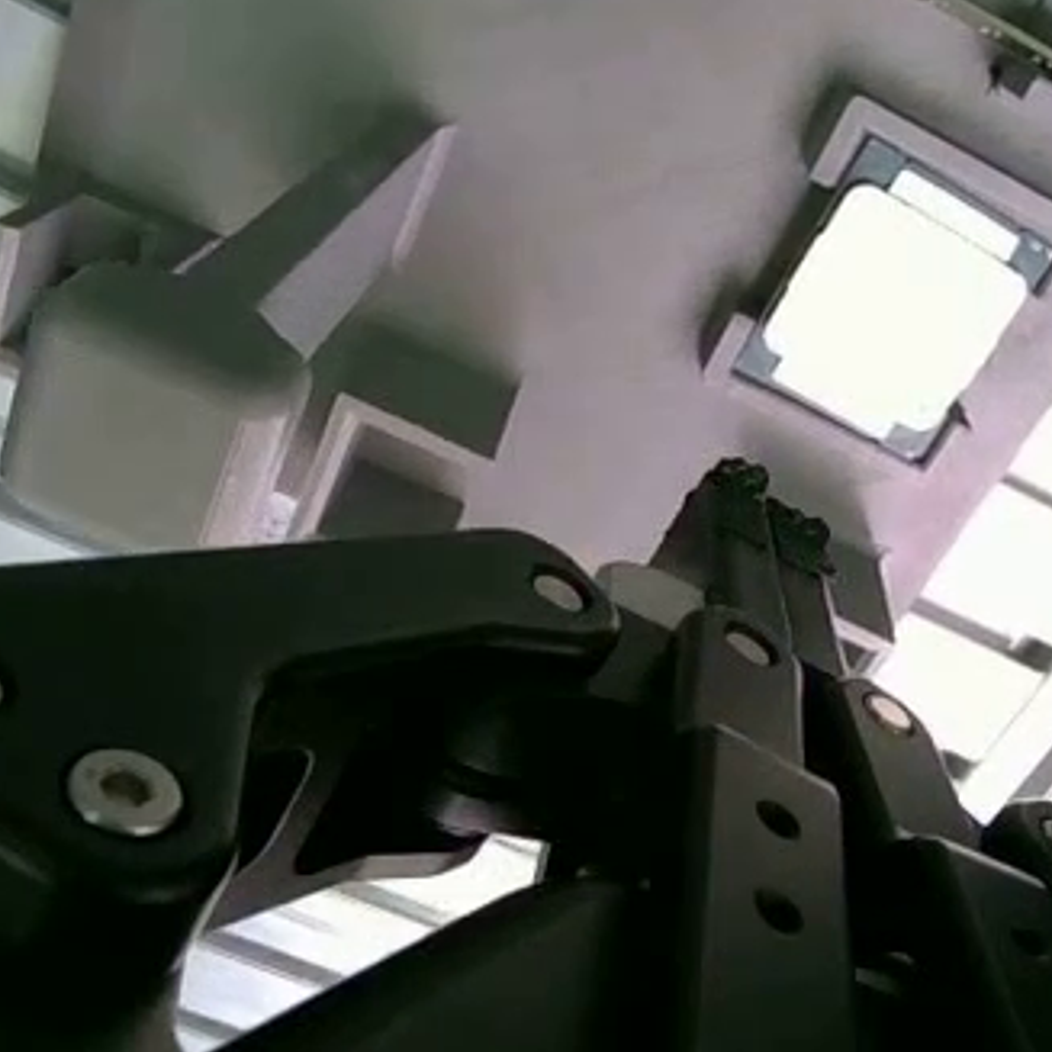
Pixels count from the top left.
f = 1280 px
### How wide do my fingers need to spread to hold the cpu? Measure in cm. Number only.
4.4

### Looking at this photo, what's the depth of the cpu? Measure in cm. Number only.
25.9

